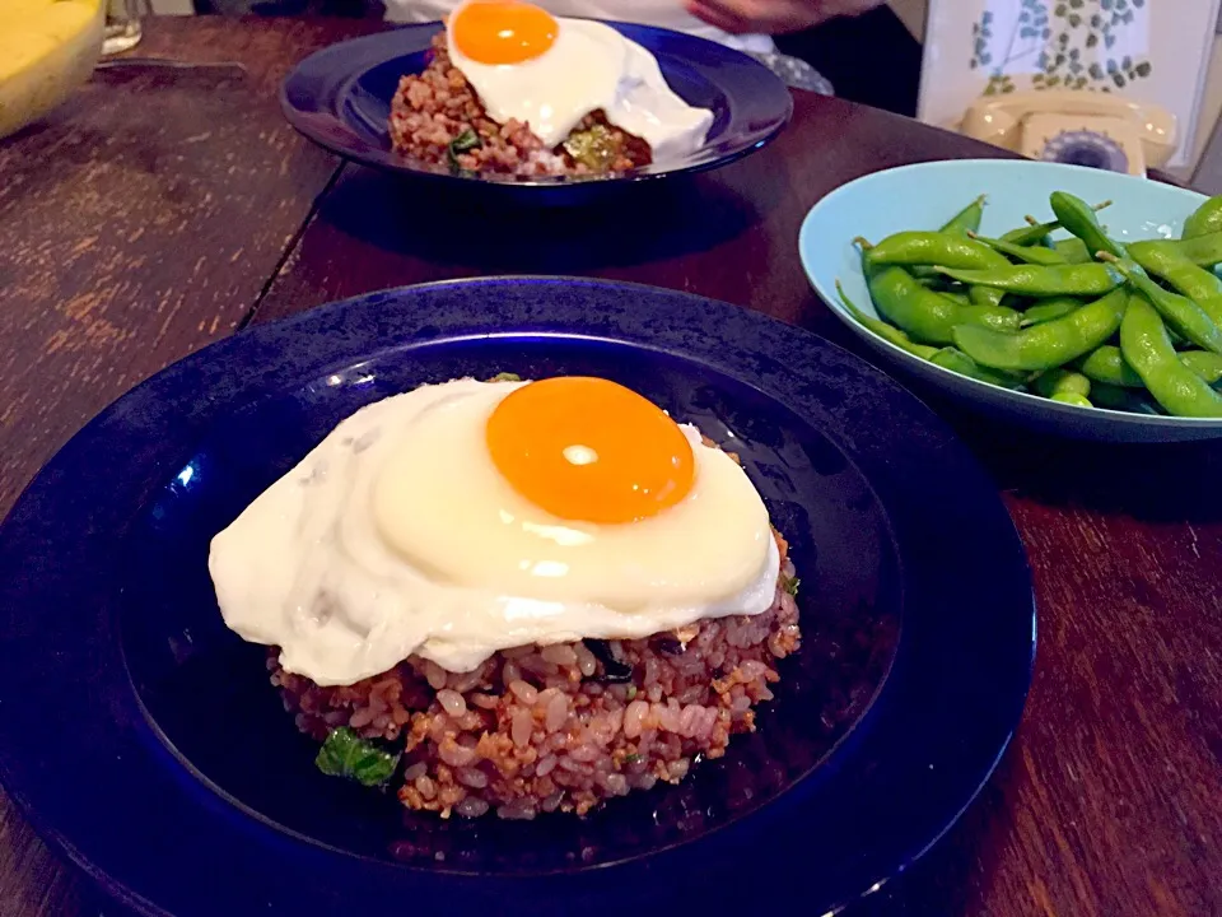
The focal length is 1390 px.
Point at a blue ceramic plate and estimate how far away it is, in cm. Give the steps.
Position in the image: (383, 57)
Endpoints: (280, 99), (792, 107)
Apparent span = √((792 - 280)² + (107 - 99)²) = 512 px
True span ≈ 23.1 cm
Depth = focal length × true span / apparent span = 1390 × 23.1 / 512 = 62.7 cm
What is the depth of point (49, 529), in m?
0.367
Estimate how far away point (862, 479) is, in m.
0.399
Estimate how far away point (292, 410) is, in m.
0.423
